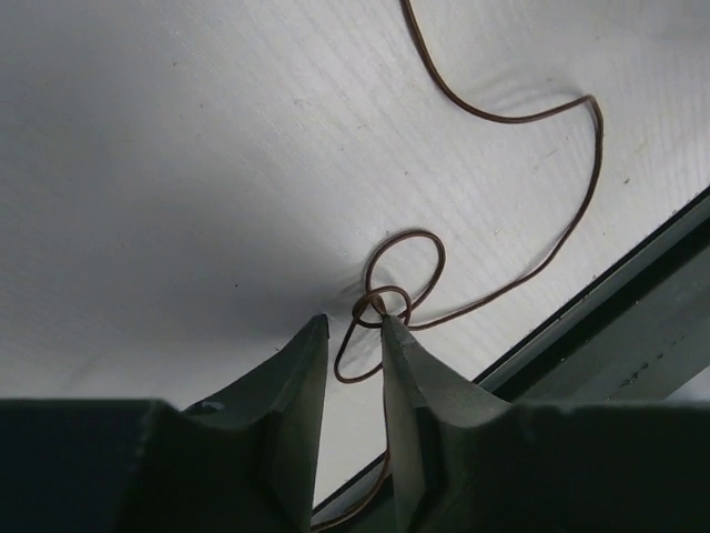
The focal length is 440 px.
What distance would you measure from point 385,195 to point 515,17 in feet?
0.189

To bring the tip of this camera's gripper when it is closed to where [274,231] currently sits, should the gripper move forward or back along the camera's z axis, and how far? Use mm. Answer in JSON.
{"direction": "back", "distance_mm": 27}

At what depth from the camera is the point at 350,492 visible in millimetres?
228

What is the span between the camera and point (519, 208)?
15.2 centimetres

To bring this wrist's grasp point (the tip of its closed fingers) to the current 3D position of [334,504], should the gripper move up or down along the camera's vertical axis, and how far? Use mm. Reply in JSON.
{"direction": "down", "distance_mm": 103}

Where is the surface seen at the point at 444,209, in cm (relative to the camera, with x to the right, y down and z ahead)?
(2.9, -2.2, 14.0)

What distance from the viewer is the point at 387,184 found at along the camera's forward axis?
0.417 feet

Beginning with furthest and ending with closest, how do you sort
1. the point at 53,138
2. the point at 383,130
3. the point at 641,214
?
the point at 641,214
the point at 383,130
the point at 53,138

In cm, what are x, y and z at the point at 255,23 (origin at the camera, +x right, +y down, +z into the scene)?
(-2.1, -5.4, 9.1)

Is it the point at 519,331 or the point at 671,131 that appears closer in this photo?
the point at 671,131

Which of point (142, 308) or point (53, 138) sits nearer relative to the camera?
point (53, 138)

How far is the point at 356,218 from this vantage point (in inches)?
5.10

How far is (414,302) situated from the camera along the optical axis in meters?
0.161

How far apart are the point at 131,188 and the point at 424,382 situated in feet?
0.263

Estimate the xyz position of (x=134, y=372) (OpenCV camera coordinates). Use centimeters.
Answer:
(-6.8, 2.9, 13.3)

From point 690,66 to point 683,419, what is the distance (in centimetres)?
16.5

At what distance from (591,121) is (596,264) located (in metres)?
0.073

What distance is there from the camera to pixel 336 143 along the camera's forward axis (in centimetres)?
11.4

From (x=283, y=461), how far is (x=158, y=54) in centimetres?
8.3

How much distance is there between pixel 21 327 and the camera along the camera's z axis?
0.364 ft

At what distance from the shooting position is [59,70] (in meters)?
0.084

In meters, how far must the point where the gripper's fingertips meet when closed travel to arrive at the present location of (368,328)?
0.011

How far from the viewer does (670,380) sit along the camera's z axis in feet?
0.938

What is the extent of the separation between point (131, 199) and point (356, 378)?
0.107m

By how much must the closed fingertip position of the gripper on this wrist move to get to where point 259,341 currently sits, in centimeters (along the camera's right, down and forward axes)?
(-3.0, 0.4, -0.6)

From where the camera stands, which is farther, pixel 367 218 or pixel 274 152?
pixel 367 218

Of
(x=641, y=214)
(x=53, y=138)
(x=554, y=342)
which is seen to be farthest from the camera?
(x=554, y=342)
